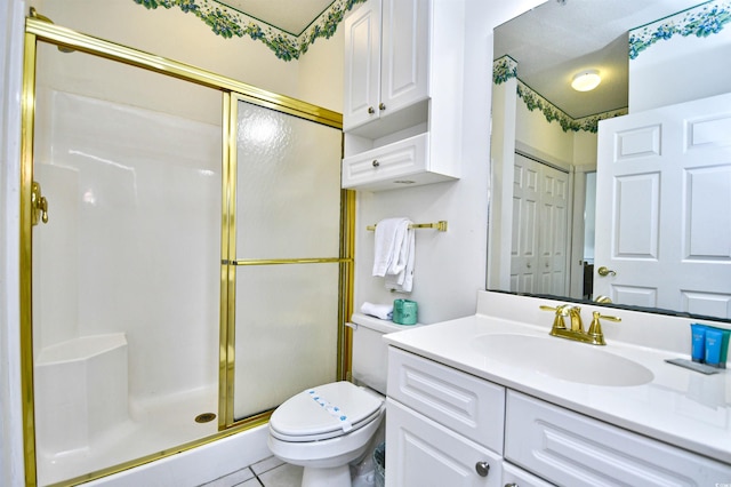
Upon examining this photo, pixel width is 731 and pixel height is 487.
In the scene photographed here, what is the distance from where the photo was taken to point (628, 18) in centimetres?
104

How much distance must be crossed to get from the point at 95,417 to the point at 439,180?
81.4 inches

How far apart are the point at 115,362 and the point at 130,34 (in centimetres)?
190

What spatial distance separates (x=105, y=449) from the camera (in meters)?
1.55

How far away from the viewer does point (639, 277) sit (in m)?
0.99

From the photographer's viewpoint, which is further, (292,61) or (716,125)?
(292,61)

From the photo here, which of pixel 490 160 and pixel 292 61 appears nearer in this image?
pixel 490 160

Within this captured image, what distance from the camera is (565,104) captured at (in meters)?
1.17

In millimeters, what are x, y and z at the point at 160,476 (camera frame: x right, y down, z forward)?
(-870, 986, 1350)

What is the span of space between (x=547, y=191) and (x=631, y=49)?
0.50 metres

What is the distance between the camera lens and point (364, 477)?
1428 mm

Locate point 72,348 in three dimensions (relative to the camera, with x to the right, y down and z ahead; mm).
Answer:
(-1532, 547, 1663)

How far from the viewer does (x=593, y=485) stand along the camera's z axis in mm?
593

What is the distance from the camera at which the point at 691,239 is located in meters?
0.89

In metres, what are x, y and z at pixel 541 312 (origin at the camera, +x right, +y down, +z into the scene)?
(0.64, 0.25, 1.15)

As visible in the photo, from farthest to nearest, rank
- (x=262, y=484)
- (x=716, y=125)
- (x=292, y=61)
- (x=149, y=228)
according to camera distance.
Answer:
(x=292, y=61), (x=149, y=228), (x=262, y=484), (x=716, y=125)

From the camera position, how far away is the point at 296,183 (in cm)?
175

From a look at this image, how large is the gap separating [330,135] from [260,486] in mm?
1807

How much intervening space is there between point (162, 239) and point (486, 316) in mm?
2005

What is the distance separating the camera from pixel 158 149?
80.3 inches

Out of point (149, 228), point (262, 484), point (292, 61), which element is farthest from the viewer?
point (292, 61)

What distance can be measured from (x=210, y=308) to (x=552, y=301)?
6.84ft
